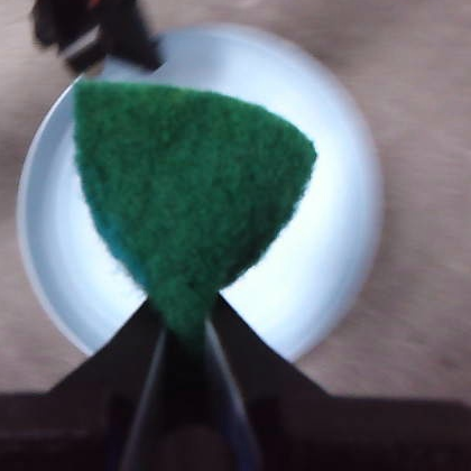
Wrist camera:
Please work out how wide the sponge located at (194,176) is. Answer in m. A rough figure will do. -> The sponge located at (194,176): about 0.05 m.
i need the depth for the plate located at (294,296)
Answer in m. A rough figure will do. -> It's about 0.34 m away.
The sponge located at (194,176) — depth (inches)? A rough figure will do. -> 5 in or so.
